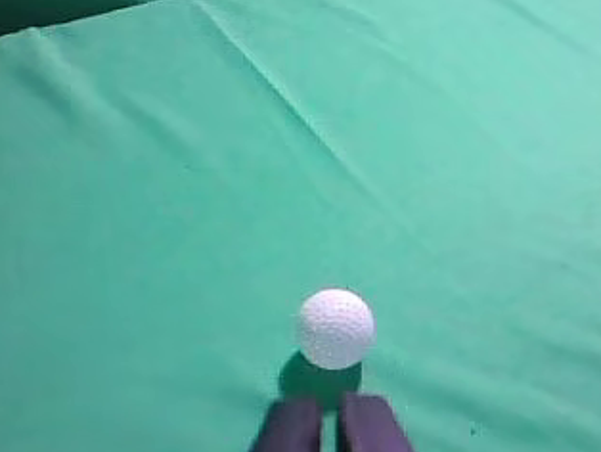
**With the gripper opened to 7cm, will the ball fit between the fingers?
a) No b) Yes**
b

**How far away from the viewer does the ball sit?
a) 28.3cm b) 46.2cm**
b

